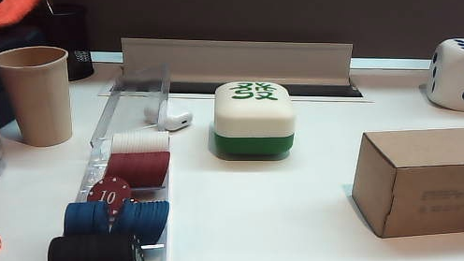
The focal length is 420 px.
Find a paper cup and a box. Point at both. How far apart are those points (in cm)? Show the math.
Paper cup: pixel (32, 71), depth ~ 42.9 cm
Box: pixel (423, 181), depth ~ 33.3 cm
Gap in the image plane ~ 36.8 cm
Depth gap = 42.9 - 33.3 = 9.6 cm
Straight-line distance = sqrt(gap in the image plane**2 + depth gap**2) = sqrt(36.8**2 + 9.6**2) = 38.0 cm
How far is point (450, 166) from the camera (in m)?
0.329
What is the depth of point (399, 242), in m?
0.351
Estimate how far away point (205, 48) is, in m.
0.683
